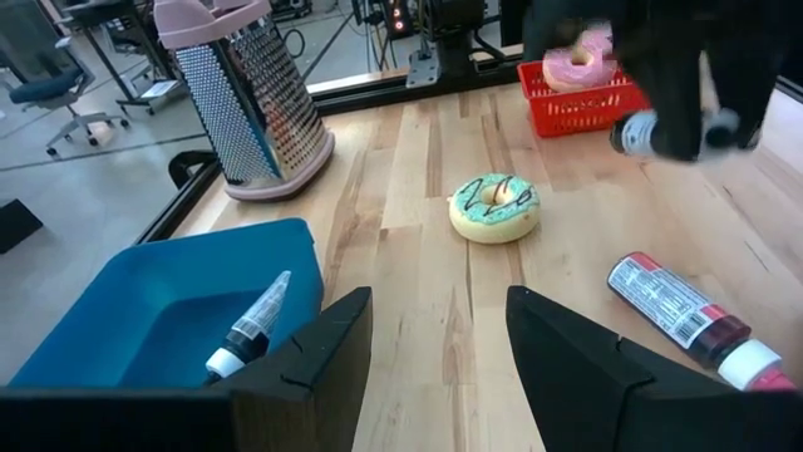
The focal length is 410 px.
Left or right: which way must the jaws travel to line up with the red basket located at (577,107)?
Answer:
Right.
Find the depth of the red basket located at (577,107). [millimetres]
Answer:
455 millimeters.
How should the TCP move vertically in its camera image, up or down, to point straight at the red basket located at (577,107)?
Answer:
Up.
